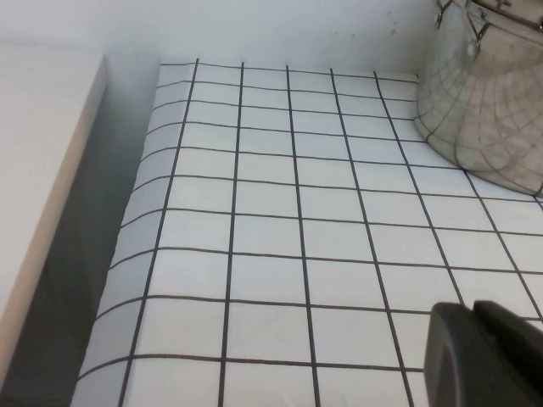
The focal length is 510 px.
Estimate the depth separation of the spot at pixel (84,205) relative to the spot at pixel (30,134). I need it in inches. Say it as you would aloud. Answer: Ten inches.
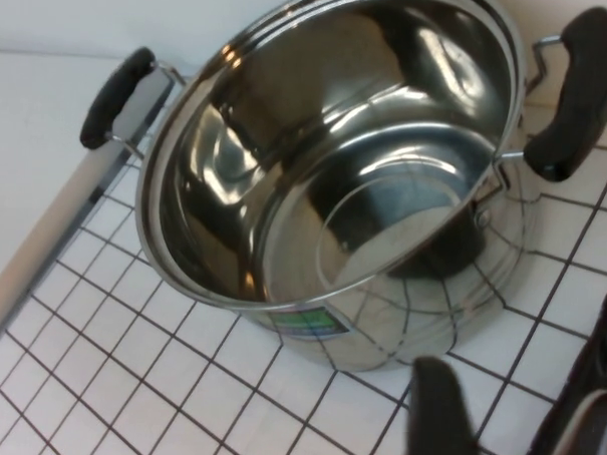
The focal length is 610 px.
Estimate the depth separation of the spot at pixel (197,11) relative to the spot at pixel (421,375). I need it in inches. Say it as you would aloud. Answer: Nineteen inches.
